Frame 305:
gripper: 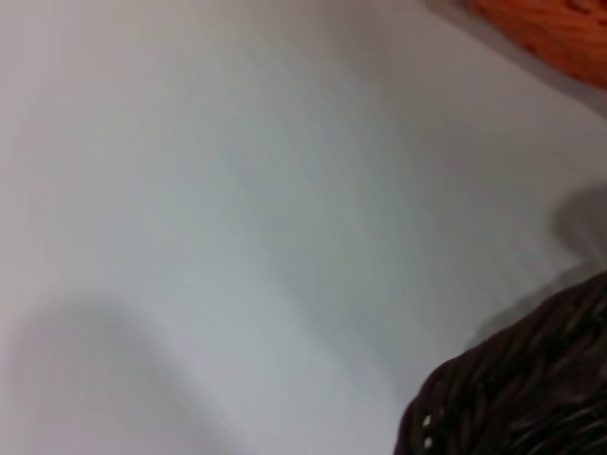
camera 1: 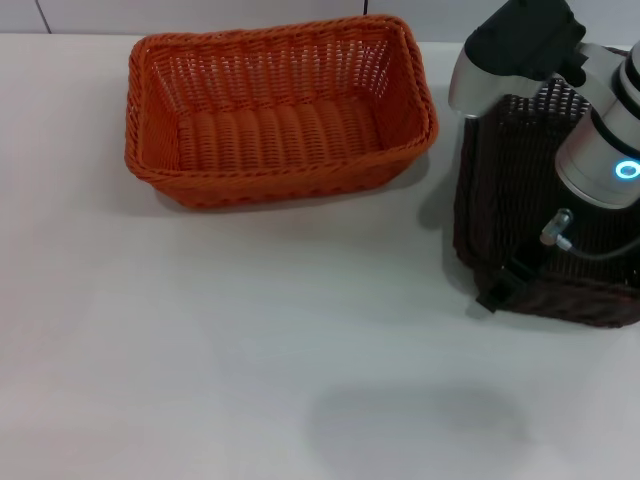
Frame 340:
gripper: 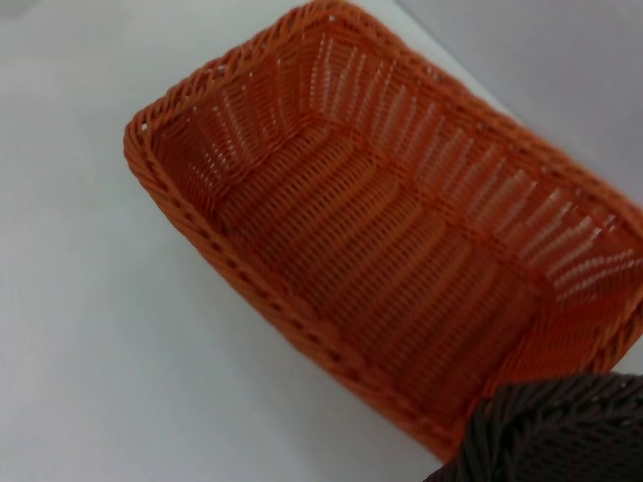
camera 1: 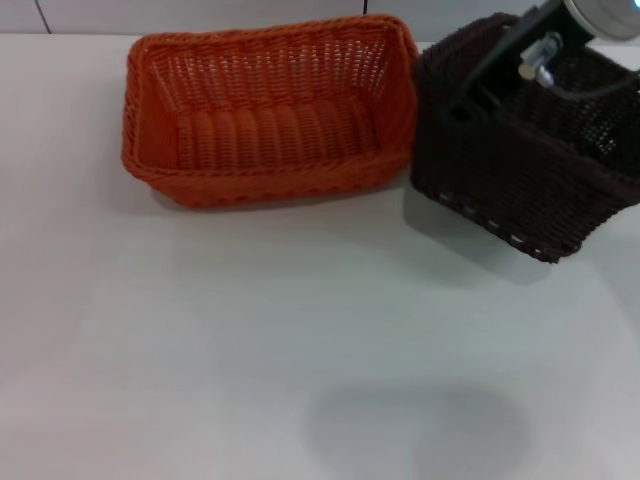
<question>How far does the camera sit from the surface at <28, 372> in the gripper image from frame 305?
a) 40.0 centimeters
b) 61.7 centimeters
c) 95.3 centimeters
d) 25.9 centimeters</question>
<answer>d</answer>
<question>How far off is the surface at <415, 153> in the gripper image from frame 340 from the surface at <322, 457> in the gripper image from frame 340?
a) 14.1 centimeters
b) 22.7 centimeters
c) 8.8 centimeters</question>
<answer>b</answer>
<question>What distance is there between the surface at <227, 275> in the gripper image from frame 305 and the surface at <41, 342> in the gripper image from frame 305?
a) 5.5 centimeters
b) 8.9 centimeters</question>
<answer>b</answer>
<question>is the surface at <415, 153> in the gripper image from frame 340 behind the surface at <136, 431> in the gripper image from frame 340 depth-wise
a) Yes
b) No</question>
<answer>a</answer>
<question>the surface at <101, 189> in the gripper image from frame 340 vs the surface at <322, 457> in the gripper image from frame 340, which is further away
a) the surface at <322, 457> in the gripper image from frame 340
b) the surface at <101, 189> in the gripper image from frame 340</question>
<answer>b</answer>
